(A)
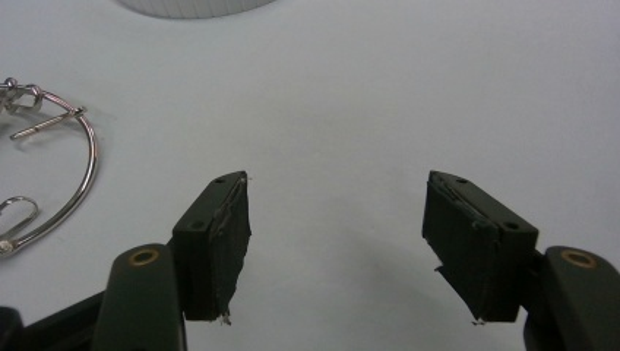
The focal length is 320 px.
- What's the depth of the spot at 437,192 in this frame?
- 8.9 centimetres.
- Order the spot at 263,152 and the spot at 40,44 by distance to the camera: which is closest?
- The spot at 263,152.
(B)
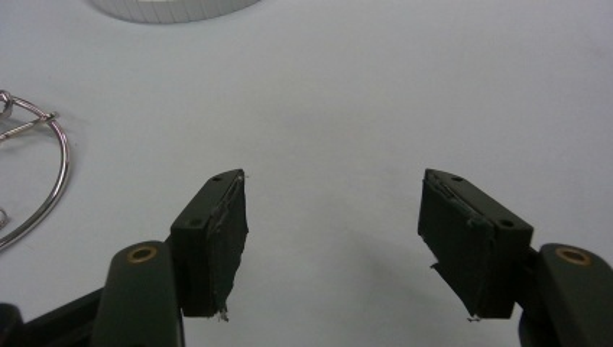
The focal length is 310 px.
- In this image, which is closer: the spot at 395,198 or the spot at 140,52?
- The spot at 395,198.
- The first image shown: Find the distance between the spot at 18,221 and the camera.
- 14.0 centimetres.
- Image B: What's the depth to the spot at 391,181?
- 14.5 centimetres.
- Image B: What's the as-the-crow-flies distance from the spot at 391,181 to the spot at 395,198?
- 0.9 centimetres.
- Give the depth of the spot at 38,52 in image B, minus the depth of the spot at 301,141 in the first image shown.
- 3.8 centimetres.
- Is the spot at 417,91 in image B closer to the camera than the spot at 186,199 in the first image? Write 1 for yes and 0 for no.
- 0
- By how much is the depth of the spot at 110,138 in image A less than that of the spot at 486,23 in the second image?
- 4.3 centimetres.
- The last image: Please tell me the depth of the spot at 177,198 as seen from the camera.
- 14.2 centimetres.
